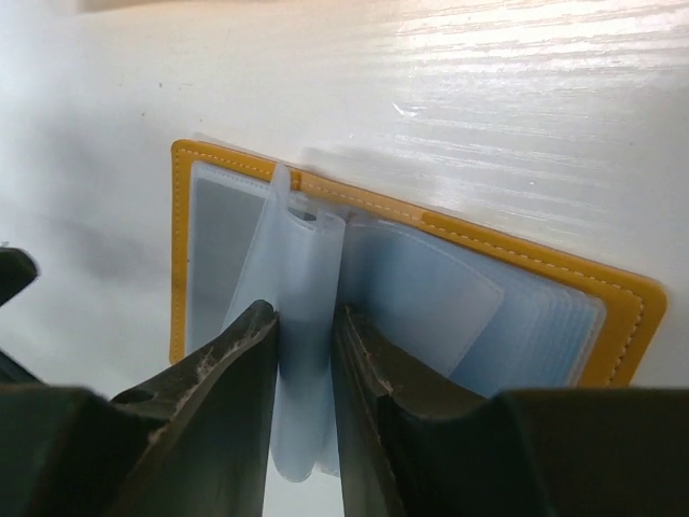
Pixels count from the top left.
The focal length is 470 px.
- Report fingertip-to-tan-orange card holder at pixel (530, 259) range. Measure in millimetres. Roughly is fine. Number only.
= 68
